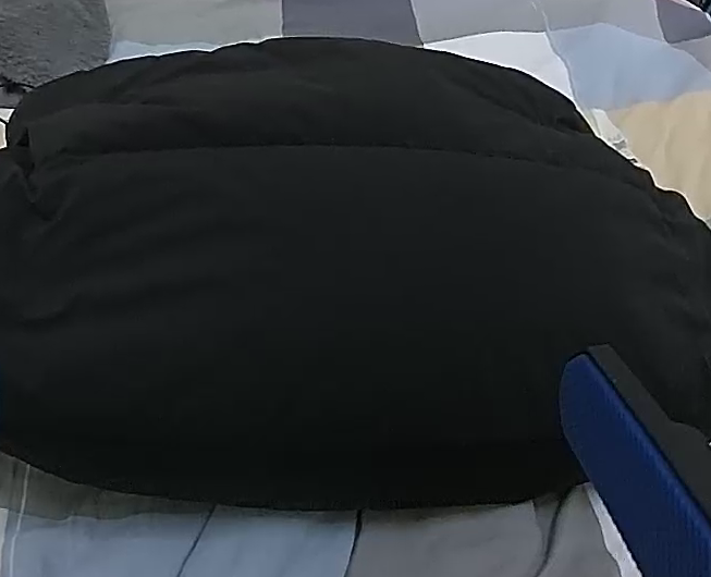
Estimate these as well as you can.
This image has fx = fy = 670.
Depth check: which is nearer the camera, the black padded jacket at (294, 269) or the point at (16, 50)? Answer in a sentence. Of the two, the black padded jacket at (294, 269) and the point at (16, 50), the one nearest the camera is the black padded jacket at (294, 269).
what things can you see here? a bulky black padded item, patchwork-patterned bedding, something grey and fuzzy in a corner, and part of a blue and black gripper.
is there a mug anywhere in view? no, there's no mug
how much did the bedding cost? i can't tell what the bedding cost from a photo.
